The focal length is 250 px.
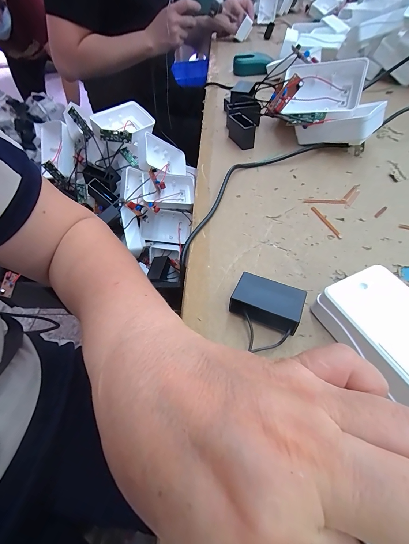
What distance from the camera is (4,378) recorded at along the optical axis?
0.263 meters

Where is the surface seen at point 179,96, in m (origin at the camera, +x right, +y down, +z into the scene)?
(-0.092, -0.638, 0.905)

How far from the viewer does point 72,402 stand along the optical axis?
0.326 meters

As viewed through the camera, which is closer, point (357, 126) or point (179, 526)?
point (179, 526)

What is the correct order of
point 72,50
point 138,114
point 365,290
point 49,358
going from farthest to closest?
point 72,50
point 138,114
point 49,358
point 365,290

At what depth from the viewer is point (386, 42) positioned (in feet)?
1.424

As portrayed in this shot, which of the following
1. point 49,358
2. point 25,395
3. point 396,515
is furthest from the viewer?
point 49,358

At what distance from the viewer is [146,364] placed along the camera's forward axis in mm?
101

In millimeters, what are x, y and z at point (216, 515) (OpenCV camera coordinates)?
(3, 62, 64)

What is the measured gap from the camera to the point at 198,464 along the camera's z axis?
0.071 metres

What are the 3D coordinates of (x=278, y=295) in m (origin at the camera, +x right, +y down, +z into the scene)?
(0.053, 0.017, 0.178)

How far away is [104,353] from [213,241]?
0.501 ft

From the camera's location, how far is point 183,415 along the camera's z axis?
0.266 ft

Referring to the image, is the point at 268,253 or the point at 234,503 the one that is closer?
the point at 234,503

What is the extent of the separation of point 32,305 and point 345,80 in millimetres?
635

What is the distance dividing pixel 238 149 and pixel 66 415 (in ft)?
1.365

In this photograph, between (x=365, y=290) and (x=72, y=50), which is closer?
(x=365, y=290)

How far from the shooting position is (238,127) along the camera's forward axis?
338 mm

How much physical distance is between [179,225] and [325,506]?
0.437 m

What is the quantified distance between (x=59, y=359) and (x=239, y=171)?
13.90 inches

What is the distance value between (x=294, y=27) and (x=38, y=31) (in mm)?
1210

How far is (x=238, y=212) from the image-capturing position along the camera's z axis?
0.263m

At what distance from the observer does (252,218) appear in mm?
256
